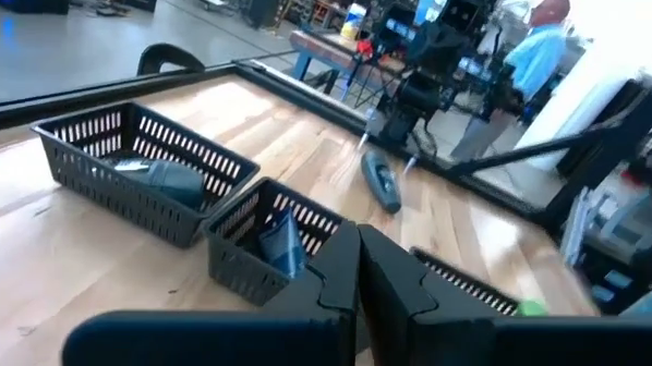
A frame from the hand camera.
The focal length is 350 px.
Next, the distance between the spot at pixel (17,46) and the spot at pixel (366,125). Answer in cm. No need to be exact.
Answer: 294 cm
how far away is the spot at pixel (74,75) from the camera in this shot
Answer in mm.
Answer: 2437 mm
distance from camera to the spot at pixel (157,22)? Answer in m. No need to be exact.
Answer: 4.38 m
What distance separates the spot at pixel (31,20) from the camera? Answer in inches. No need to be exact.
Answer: 115 in
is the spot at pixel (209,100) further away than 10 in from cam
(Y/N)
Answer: Y
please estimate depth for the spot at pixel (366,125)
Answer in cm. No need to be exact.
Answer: 79 cm
